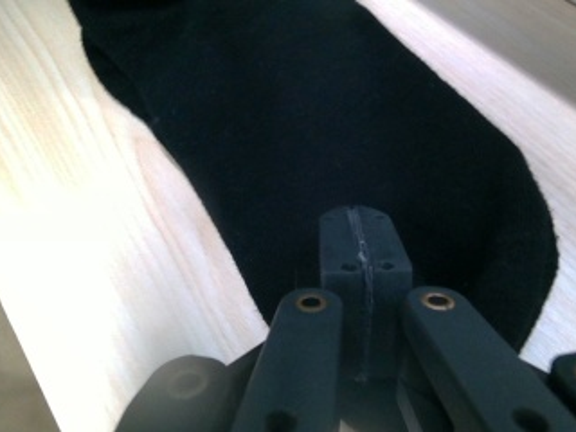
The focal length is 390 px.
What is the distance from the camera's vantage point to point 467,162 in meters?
0.099

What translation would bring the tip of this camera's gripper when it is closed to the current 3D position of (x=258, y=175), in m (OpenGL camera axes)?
(-0.026, 0.018, -0.001)

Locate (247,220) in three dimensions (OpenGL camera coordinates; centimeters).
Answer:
(-1.1, -0.1, -11.0)

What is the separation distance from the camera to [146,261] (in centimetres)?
13.3

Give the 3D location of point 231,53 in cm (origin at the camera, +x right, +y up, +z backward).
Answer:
(-1.9, 5.4, -13.1)

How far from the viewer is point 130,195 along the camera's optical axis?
0.141 metres

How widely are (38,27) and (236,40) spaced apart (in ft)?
0.340

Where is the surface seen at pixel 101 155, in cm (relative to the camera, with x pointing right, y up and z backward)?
(-6.8, 2.2, -14.9)

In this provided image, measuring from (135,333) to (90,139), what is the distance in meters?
0.075

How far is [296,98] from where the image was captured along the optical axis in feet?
0.386

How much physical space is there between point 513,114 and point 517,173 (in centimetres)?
2.8

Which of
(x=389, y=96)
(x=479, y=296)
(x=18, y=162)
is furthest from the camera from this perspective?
(x=18, y=162)

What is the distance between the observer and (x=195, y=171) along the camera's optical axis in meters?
0.122

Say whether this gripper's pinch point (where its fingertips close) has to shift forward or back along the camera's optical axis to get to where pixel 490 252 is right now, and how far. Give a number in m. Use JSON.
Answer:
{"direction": "back", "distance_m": 0.020}

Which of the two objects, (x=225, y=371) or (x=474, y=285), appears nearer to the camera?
(x=225, y=371)

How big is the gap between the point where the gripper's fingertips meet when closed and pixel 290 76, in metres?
0.053

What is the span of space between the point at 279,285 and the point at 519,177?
0.225 feet

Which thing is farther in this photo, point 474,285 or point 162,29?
point 162,29

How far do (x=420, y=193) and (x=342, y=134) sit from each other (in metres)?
0.028

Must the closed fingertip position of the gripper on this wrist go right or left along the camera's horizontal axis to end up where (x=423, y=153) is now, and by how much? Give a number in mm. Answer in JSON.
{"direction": "right", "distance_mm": 19}

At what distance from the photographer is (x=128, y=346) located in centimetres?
12.6

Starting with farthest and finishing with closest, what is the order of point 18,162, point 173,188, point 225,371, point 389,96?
point 18,162, point 173,188, point 389,96, point 225,371

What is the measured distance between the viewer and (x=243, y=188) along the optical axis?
0.113m

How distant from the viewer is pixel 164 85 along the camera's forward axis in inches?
5.21

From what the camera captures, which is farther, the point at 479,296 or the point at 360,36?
the point at 360,36

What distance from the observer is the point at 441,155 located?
0.102 m

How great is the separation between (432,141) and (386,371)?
0.213ft
